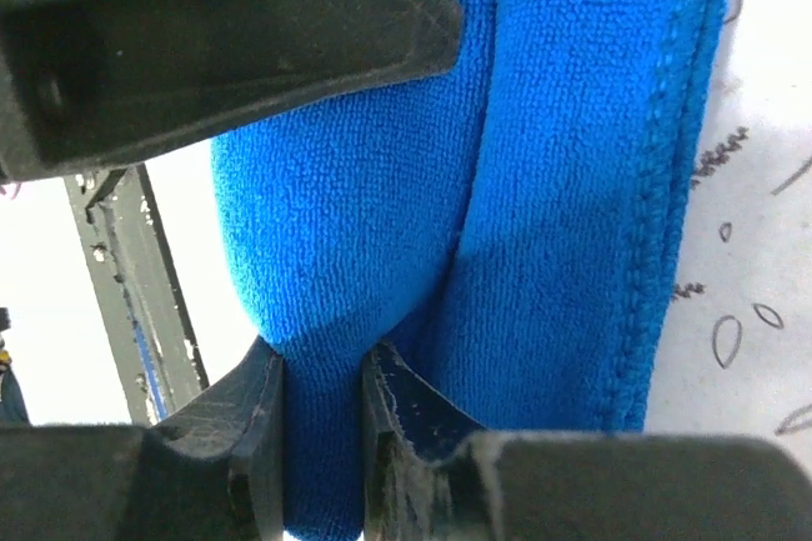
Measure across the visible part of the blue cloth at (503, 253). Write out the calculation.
Actual span ≈ 8.6 cm
Edges: (227, 253), (676, 253)
Apparent span = 676 - 227 = 449 px
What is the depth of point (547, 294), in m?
0.10
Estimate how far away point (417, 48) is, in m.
0.10
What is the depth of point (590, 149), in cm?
9.5
